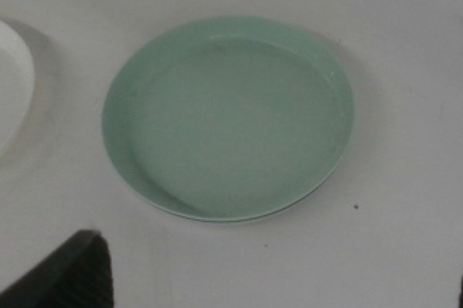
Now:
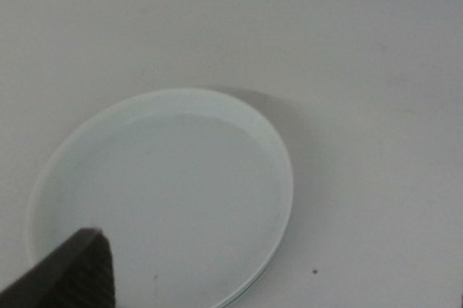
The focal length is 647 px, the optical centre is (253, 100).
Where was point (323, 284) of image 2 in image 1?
[361, 220]
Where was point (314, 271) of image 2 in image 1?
[356, 206]
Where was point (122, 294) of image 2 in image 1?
[176, 185]
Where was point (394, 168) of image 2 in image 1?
[450, 133]
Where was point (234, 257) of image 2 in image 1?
[284, 176]
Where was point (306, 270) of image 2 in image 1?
[347, 203]
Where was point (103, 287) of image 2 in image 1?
on the gripper
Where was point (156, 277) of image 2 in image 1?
[210, 177]
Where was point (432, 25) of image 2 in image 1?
out of view
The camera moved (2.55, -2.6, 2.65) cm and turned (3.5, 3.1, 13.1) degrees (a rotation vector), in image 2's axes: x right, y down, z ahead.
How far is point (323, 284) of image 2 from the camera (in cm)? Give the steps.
In image 1: (361, 220)
Lens distortion: small
Without the rotation = (361, 220) rotated by (-3.5, -3.1, -13.1) degrees = (356, 236)
Shift in y = 236 − 284 = -48 px
Pixels from centre = 236 − 100 = 136 px
Depth = (focal length × move down − pixels from centre × move ahead) ÷ shift = (647 × (-2.6) − 136 × 2.65) ÷ (-48) = (-1682.2 − 360.4) ÷ (-48) = -2042.6 ÷ (-48) = 42.6 cm
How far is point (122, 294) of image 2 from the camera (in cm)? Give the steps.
In image 1: (176, 185)
Lens distortion: small
Without the rotation = (176, 185) rotated by (-3.5, -3.1, -13.1) degrees = (166, 246)
Shift in y = 246 − 294 = -48 px
Pixels from centre = 246 − 100 = 146 px
Depth = (focal length × move down − pixels from centre × move ahead) ÷ shift = (647 × (-2.6) − 146 × 2.65) ÷ (-48) = (-1682.2 − 386.9) ÷ (-48) = -2069.1 ÷ (-48) = 43.1 cm
